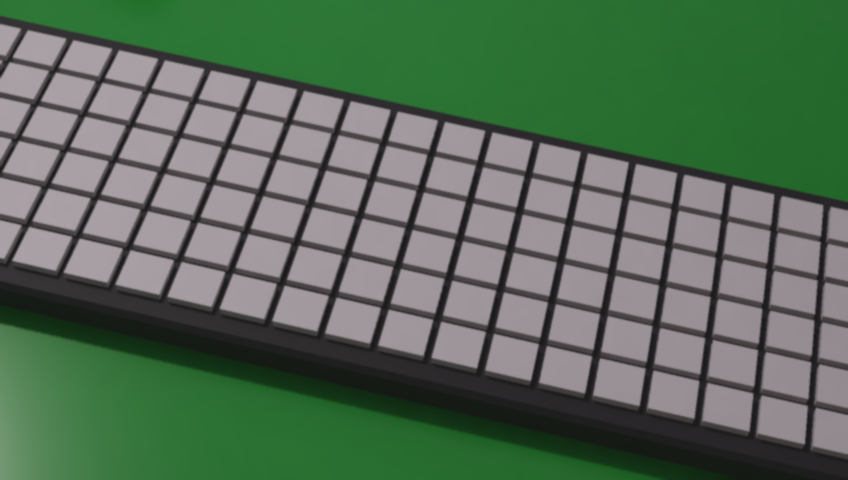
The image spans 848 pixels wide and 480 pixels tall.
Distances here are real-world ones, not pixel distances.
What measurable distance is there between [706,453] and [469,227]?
12.0 centimetres

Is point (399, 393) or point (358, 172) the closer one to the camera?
point (399, 393)

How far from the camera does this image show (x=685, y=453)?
0.535 metres

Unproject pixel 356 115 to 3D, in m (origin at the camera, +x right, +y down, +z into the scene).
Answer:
(-0.026, -0.049, 0.612)

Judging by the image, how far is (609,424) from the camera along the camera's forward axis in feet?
1.755

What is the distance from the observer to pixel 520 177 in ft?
1.964

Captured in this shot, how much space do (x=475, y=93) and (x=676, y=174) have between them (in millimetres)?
95

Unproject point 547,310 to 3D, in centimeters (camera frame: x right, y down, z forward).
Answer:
(4.4, 2.5, 56.3)

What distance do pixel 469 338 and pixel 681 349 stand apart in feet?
0.246

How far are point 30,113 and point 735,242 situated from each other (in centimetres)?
27.2

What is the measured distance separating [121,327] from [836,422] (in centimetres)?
25.1

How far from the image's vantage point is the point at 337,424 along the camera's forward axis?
1.781 ft

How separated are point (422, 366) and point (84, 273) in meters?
0.124

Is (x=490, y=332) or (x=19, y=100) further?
(x=19, y=100)

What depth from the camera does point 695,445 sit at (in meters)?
0.533

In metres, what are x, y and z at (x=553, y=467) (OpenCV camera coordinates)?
(0.044, 0.078, 0.539)

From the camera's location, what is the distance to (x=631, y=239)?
0.584 m

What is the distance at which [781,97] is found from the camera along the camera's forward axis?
664mm

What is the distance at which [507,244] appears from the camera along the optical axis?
580mm

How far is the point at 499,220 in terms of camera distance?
1.917 feet
